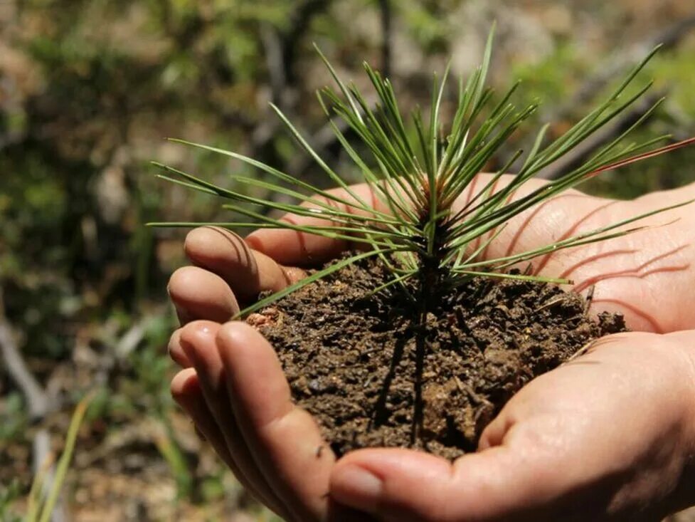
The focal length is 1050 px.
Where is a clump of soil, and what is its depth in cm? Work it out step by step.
Location: (444, 351)
Opposite edges: (284, 367), (623, 329)
Span in the image = √((623 - 284)² + (367 - 329)²) = 341 px
Real span ≈ 10.0 cm
Distance = focal length · real span / span in the image = 1050 · 10.0 / 341 = 30.8 cm
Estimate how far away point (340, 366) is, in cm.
30.3
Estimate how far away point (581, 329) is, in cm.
32.1
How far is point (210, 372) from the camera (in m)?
0.29
